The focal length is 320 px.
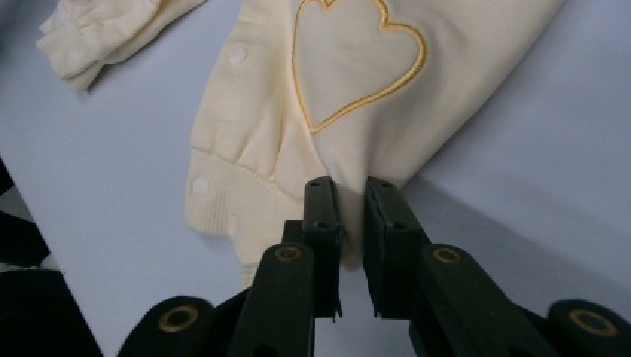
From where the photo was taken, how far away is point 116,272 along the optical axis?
177 mm

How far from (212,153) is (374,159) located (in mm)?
83

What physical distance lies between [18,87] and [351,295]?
0.334 meters

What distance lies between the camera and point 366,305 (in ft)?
0.410

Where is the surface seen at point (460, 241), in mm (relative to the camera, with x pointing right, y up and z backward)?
(53, -23, -116)

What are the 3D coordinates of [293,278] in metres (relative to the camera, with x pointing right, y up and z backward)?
(-0.004, -0.019, -0.061)

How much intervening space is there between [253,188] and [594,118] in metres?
0.125

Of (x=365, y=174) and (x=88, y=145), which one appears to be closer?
(x=365, y=174)

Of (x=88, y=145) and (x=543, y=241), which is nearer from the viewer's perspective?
(x=543, y=241)

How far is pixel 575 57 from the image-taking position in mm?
118

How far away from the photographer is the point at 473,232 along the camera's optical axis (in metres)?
0.114

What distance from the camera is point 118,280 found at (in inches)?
6.90

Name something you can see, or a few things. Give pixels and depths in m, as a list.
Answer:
- embroidered heart (357,70): 0.107 m

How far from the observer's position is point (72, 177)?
21.4 centimetres

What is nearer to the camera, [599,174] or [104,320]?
[599,174]

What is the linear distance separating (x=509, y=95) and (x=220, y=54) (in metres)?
0.133

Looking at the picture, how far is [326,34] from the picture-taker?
0.403 ft

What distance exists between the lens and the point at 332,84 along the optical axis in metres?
0.110
